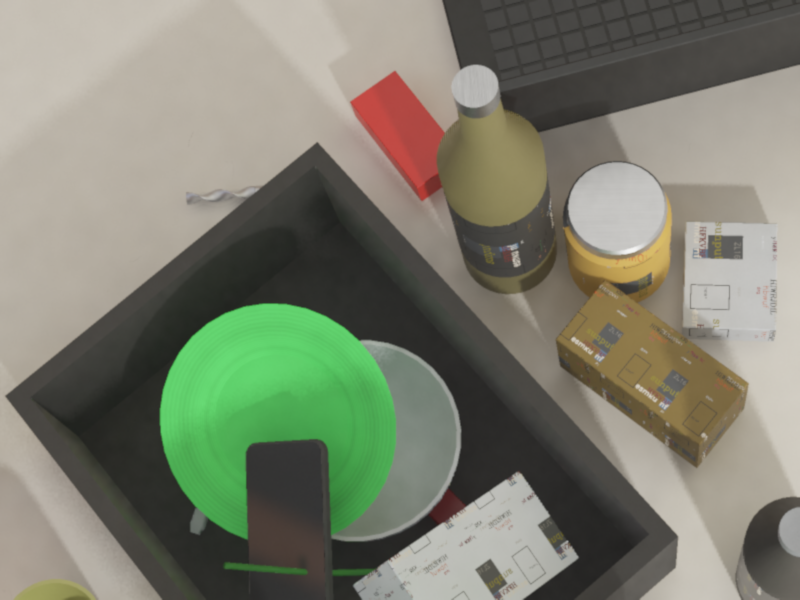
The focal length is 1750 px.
range to the box seen at (478,553) = 120cm
line length the plug seen at (198,522) to the box seen at (478,553) = 26cm
est. distance the block seen at (402,132) to the jar seen at (618,230) = 23cm
